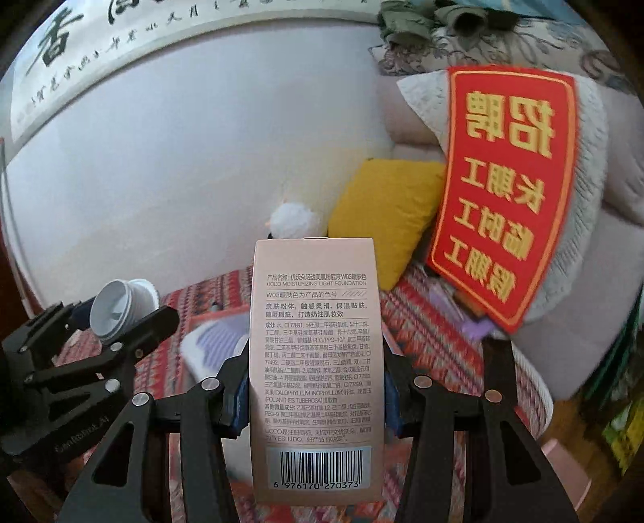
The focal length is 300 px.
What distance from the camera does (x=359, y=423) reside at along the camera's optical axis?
75 millimetres

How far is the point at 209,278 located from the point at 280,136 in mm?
495

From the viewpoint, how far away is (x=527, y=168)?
0.365m

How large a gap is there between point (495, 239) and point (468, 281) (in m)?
0.117

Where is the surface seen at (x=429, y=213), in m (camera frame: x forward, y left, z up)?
(0.637, -0.255, 0.164)

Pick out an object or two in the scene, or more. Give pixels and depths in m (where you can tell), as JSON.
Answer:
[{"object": "bedspread", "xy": [427, 338], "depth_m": 0.537}, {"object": "white jar", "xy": [121, 306]}, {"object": "plush ball", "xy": [292, 221], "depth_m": 0.803}, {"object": "storage box", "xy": [217, 338], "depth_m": 0.404}]

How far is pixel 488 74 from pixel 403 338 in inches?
21.85

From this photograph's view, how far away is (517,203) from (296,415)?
1.706 ft

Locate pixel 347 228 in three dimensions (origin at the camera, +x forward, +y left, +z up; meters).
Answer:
(0.795, -0.065, 0.152)

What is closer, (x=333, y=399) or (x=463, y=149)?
(x=333, y=399)

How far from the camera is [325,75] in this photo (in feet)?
2.258

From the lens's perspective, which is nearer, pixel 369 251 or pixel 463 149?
pixel 369 251

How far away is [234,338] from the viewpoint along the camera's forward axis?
1.339ft

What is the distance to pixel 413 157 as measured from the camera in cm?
72.4

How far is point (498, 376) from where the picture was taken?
0.430m

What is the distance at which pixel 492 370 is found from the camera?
17.48 inches

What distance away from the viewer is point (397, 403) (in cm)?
6.8

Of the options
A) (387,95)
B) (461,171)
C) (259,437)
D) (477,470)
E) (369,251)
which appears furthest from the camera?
(387,95)
